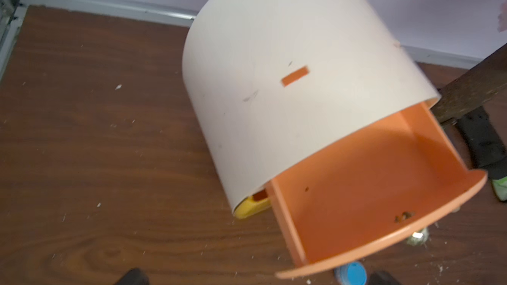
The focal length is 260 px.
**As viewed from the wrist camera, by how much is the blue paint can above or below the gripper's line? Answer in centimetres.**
down: 24.4

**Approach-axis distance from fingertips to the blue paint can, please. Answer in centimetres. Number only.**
17.0

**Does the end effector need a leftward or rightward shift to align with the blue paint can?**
right

